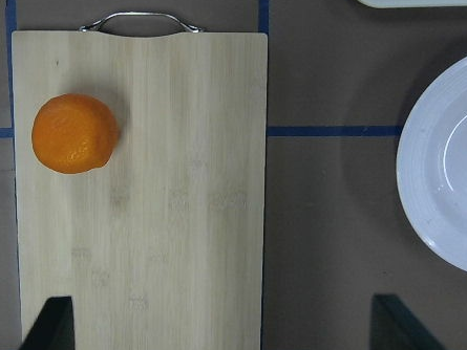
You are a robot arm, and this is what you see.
**Of the right or left border of the picture, which does the orange seen at <75, 130> sit away from?**
Right

**Suppose the round plate seen at <454, 150> gets nudged to the right in the picture; would it end up more centred?**
No

**Would packing the orange seen at <75, 130> away shrink the tally of items left of the gripper in the camera's view?**
Yes

